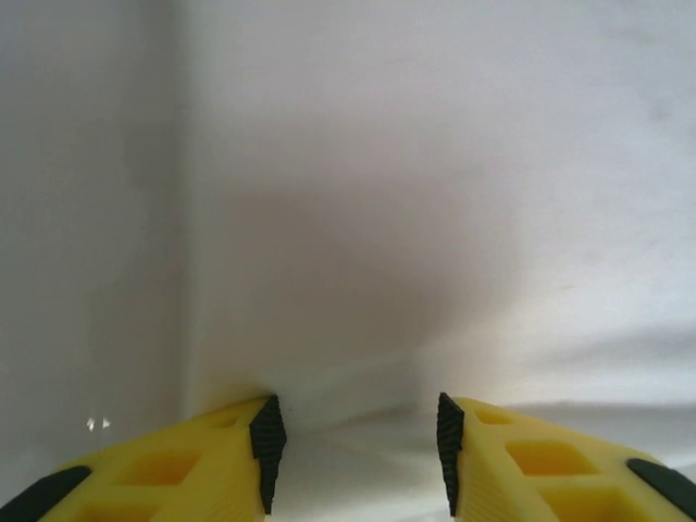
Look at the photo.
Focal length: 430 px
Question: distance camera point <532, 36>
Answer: Looks like 95 millimetres.

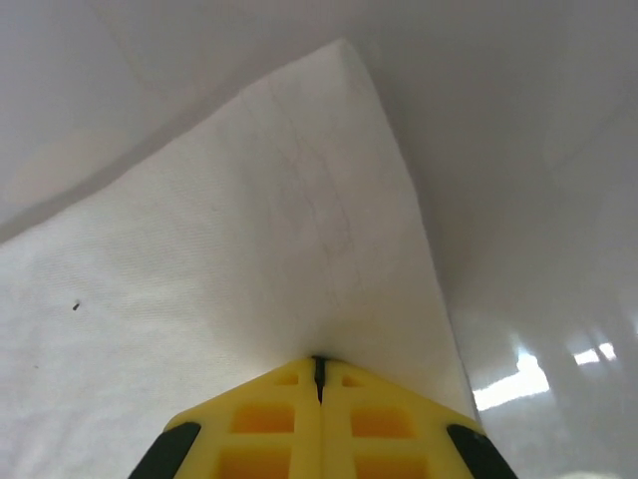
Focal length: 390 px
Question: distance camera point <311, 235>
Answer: Looks like 79 millimetres.

